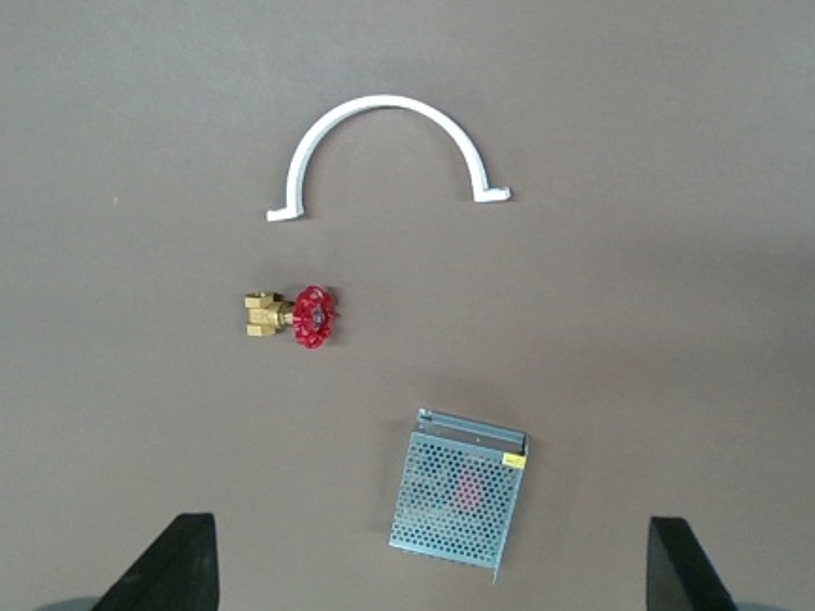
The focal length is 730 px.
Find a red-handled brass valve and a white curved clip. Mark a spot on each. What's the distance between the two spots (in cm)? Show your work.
Red-handled brass valve: at (310, 315), depth: about 60.3 cm
White curved clip: at (482, 193), depth: about 58.6 cm
Offset in the image plane: about 17.3 cm
Depth offset = 60.3 - 58.6 = 1.7 cm
Distance = sqrt(offset in the image plane^2 + depth offset^2) = sqrt(17.3^2 + 1.7^2) = 17.4 cm
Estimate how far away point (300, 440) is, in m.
0.663
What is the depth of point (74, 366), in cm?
66.2
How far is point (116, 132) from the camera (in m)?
0.619
